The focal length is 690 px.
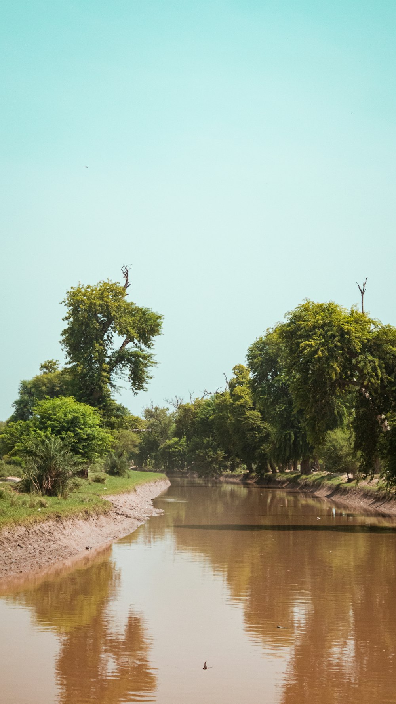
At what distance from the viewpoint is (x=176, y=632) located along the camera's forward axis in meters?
12.0

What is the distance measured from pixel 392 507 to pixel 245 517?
899 cm

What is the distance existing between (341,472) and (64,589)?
4405 centimetres

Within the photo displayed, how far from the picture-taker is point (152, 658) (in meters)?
10.2

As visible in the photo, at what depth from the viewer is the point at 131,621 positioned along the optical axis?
496 inches

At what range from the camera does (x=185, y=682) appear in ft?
29.7

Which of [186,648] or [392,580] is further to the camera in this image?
[392,580]

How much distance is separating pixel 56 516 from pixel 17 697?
13705 millimetres

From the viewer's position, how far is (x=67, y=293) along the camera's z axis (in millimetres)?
55969

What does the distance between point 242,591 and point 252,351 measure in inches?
2414

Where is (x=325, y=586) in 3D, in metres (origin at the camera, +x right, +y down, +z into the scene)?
(3.04, 5.61, 16.47)

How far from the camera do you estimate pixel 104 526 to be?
26.5 metres

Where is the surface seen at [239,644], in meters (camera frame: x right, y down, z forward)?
(0.67, 4.71, 11.09)

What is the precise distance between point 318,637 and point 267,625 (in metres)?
1.14

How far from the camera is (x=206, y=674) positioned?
31.0 feet

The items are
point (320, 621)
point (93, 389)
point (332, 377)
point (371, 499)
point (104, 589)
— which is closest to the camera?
point (320, 621)

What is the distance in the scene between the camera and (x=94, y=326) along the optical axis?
178 feet

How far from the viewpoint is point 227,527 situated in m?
30.7

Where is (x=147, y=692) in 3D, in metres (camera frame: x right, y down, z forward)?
(-0.63, 4.22, 8.54)

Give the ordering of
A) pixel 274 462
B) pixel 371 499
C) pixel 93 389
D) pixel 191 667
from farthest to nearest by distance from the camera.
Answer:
pixel 274 462
pixel 93 389
pixel 371 499
pixel 191 667

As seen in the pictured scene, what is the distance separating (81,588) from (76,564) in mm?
3696

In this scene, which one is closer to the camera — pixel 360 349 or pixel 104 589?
pixel 104 589

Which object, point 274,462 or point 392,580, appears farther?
point 274,462
